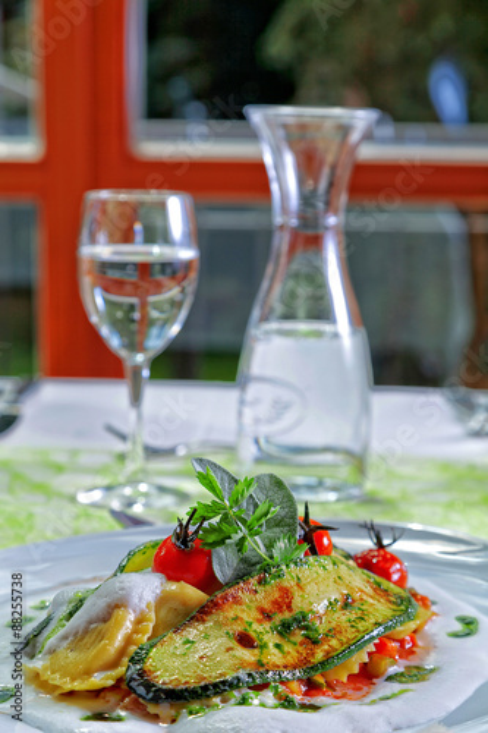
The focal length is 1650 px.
Whats the length of the ravioli at (110, 632)
About 71 mm.
How long is the green zucchini at (270, 629) physically?
About 115 mm.
Which is bigger, really: the wine glass at (137, 304) or the glass carafe at (308, 311)?
The glass carafe.
what is distance of the green herb garnish at (245, 521) to the camera
About 674 mm.
Determine whether the green herb garnish at (245, 521) is wider than 90 mm. Write 1 for yes and 0 for no.
0
Does the wine glass at (137, 304) surpass 100 mm in width? Write 1 for yes and 0 for no.
0
Before I do anything, I need to know how wide the green zucchini at (270, 629) is.
About 43 mm.
